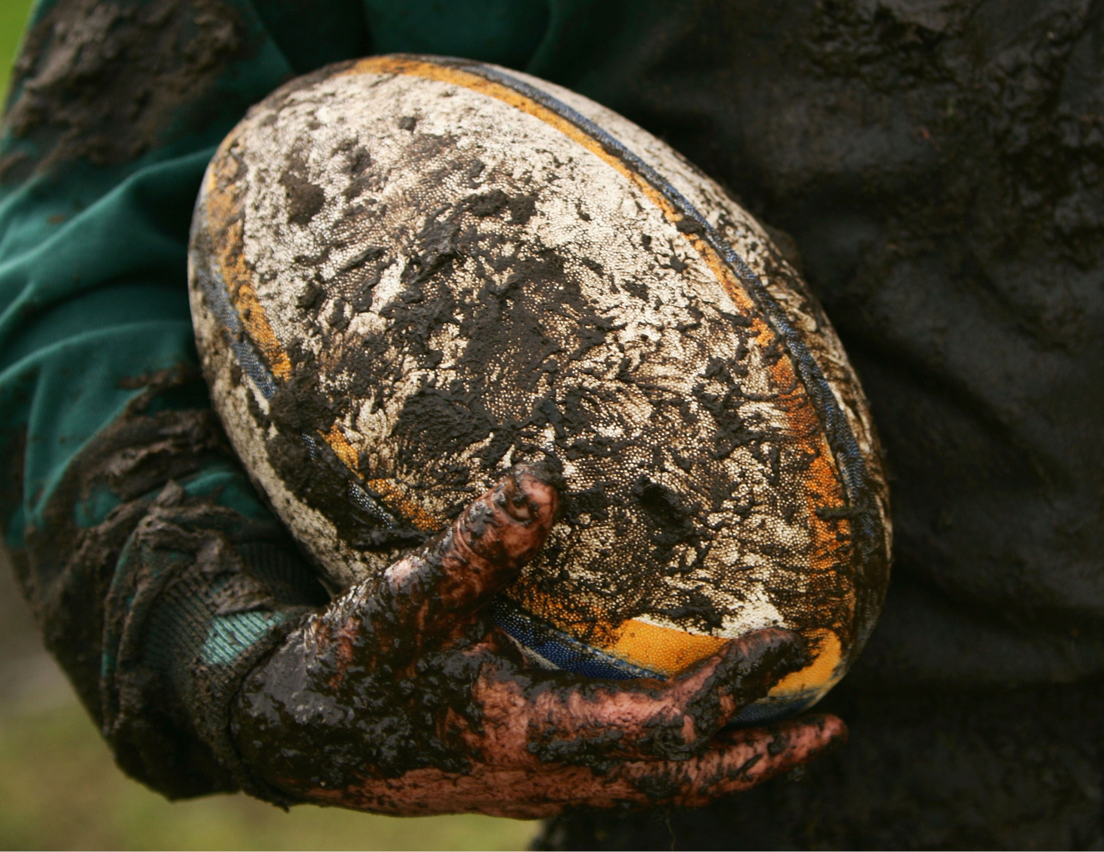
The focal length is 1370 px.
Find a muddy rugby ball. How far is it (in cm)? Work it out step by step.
Location: (538, 348)
Edges: (223, 143), (880, 602)
Apparent span = √((880 − 223)² + (602 − 143)²) = 801 px
Real span ≈ 26.5 cm
Distance from the camera = focal length × real span ÷ apparent span = 1370 × 26.5 ÷ 801 = 45.3 cm
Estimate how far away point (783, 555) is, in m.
0.45
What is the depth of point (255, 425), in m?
0.48
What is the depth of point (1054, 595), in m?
0.52
